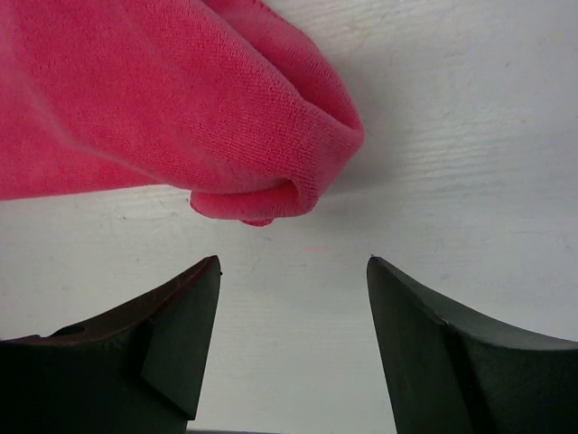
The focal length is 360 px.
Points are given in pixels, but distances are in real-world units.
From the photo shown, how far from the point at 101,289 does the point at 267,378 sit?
0.446ft

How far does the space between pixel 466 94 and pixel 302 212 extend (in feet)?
0.310

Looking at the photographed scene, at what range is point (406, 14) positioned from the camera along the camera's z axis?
153 mm

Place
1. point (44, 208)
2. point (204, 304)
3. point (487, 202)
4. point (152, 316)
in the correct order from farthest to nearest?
point (44, 208) → point (487, 202) → point (204, 304) → point (152, 316)

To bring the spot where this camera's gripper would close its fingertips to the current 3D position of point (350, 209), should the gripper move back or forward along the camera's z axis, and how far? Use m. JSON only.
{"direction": "forward", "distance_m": 0.047}

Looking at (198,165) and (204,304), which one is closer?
(204,304)

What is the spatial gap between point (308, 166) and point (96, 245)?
0.173 metres

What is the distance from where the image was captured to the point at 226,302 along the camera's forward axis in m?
0.238

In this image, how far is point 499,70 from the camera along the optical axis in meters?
0.157

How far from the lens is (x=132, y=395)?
7.1 centimetres

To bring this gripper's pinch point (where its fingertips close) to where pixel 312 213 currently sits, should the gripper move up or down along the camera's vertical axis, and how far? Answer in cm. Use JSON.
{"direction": "up", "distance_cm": 2.3}

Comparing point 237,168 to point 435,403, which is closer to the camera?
point 435,403

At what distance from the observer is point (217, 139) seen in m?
0.139

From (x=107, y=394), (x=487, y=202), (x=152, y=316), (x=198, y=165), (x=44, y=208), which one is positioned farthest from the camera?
(x=44, y=208)

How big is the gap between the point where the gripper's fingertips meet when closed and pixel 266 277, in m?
0.078

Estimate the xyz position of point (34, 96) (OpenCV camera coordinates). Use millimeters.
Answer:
(-130, -63, 175)

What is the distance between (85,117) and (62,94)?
15 millimetres

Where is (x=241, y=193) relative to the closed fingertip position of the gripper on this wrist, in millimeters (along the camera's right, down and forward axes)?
(-23, -31, 9)

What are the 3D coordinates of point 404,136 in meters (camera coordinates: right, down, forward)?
(0.053, -0.042, 0.175)

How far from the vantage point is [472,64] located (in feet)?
0.518

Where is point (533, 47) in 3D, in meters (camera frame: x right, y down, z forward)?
(0.103, -0.076, 0.152)

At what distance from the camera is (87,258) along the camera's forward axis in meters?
0.239

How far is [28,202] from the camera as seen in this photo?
0.741ft

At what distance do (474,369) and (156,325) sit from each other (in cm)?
6.7

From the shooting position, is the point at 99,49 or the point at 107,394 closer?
the point at 107,394

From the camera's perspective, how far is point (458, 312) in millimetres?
87
